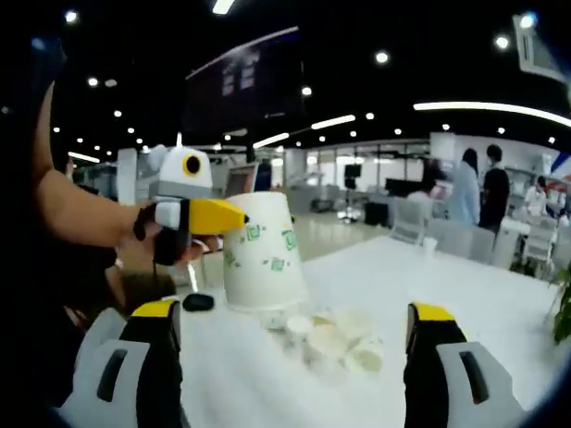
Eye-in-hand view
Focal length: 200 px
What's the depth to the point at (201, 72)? Approximately 25.5 in
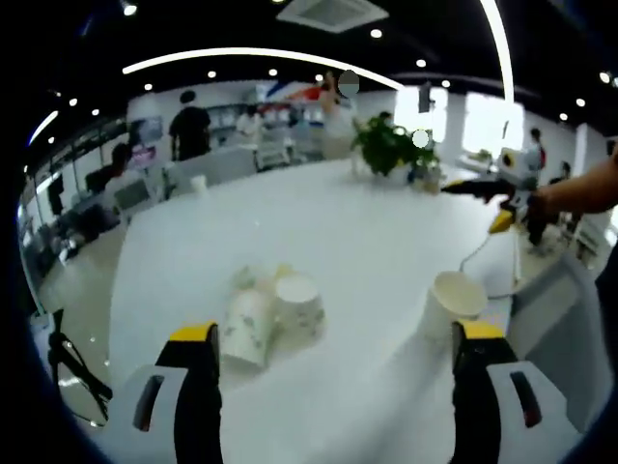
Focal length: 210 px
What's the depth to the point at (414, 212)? Approximately 24.8 in
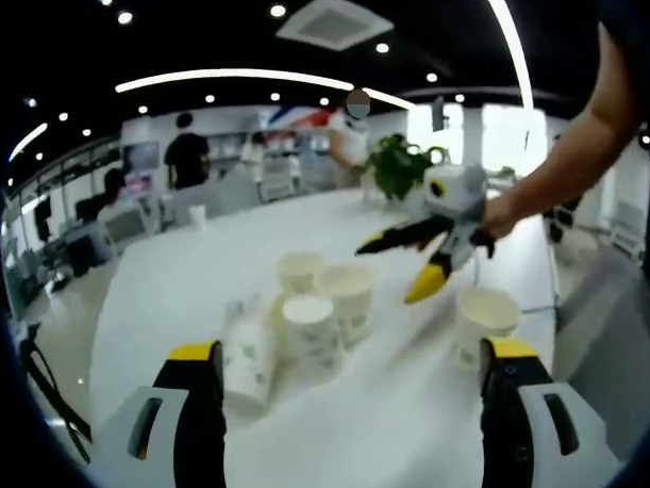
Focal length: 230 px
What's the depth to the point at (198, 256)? Approximately 23.0 in
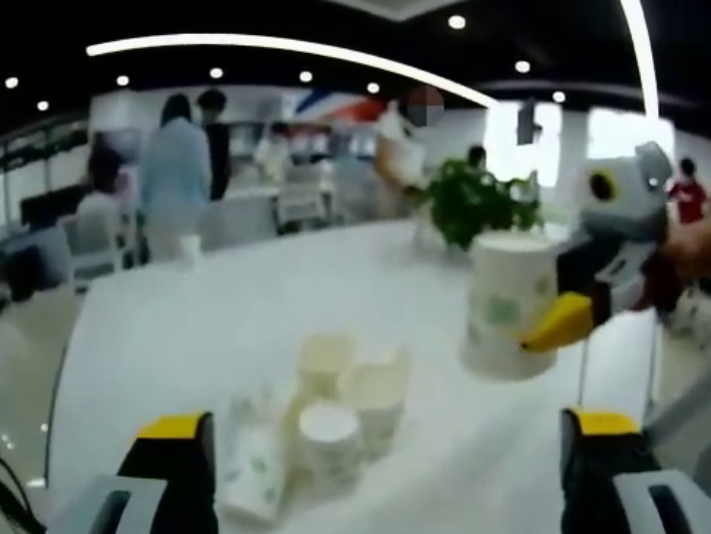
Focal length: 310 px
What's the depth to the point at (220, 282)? Approximately 29.6 in
